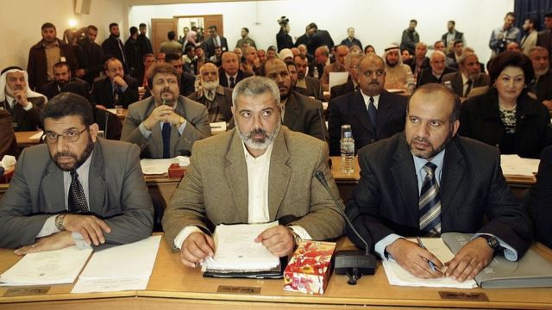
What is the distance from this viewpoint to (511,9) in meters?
13.3

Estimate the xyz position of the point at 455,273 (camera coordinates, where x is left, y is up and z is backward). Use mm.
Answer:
(-611, -403, -1725)

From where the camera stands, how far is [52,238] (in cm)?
202

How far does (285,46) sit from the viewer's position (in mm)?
13883

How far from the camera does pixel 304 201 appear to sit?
2.35 meters

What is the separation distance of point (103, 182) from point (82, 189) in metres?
0.11

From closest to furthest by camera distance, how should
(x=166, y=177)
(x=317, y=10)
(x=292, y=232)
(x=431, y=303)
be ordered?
(x=431, y=303)
(x=292, y=232)
(x=166, y=177)
(x=317, y=10)

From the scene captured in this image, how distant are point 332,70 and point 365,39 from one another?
687 cm

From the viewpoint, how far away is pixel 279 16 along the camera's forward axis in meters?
14.5

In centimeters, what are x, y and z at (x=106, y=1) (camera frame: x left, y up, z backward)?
(377, 342, -1130)

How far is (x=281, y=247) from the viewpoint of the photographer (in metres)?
1.86

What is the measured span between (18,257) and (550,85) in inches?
241

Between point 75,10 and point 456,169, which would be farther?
point 75,10

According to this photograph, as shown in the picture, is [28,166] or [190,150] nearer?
[28,166]

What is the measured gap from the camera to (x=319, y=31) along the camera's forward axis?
13.7 metres

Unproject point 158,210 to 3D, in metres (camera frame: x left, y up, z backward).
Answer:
(0.59, -0.28, -2.54)

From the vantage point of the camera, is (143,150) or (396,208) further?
(143,150)

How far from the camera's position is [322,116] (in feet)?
13.8

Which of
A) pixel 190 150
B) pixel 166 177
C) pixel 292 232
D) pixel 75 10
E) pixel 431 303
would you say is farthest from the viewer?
pixel 75 10

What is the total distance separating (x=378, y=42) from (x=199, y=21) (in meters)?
5.14

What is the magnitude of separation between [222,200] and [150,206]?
0.33 meters

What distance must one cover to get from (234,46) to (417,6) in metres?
5.34

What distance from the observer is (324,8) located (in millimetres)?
14477
